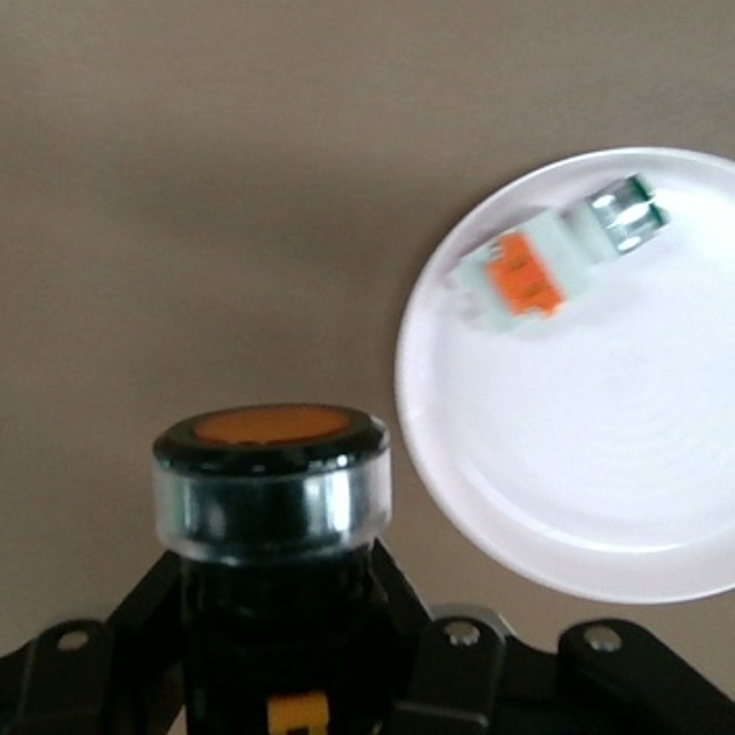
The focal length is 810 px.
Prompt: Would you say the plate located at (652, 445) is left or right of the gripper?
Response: Right.

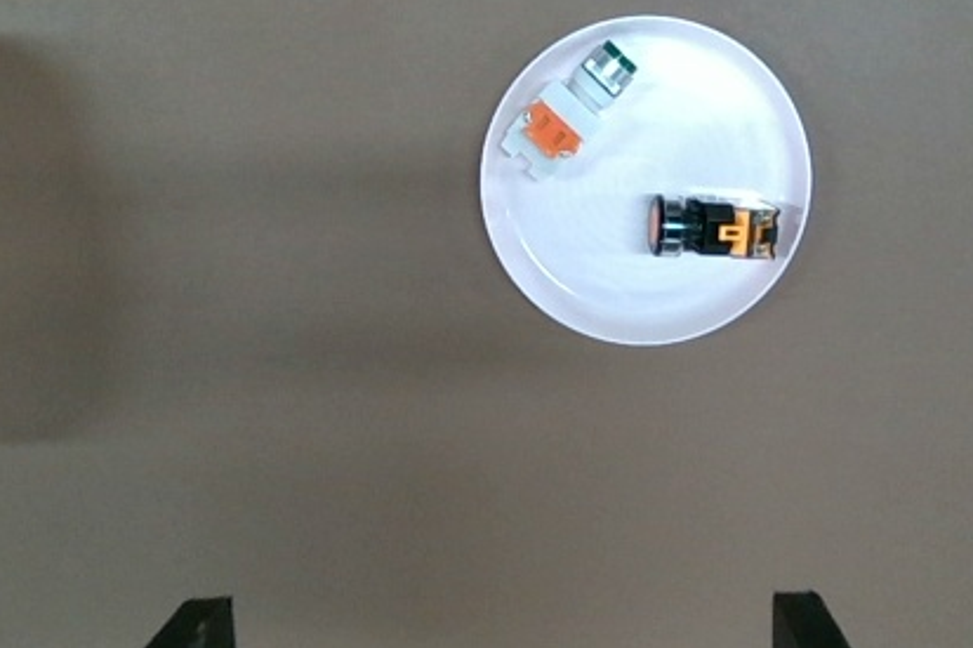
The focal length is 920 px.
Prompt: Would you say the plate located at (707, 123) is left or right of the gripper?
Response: Right.

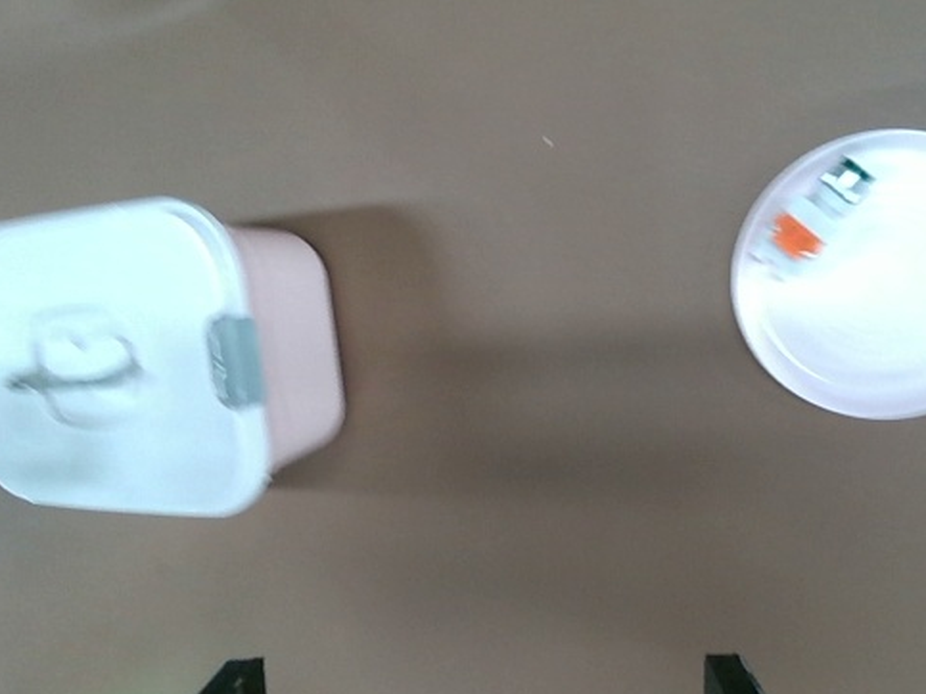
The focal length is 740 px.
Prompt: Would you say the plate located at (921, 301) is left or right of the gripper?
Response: Right.

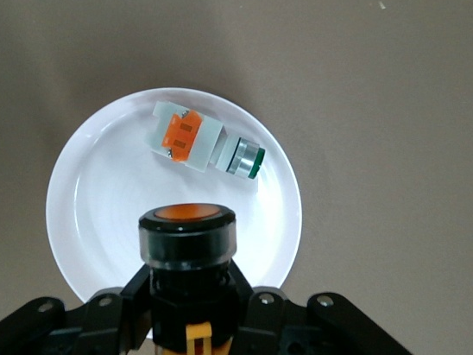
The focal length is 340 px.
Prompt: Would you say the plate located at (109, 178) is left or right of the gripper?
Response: Left.

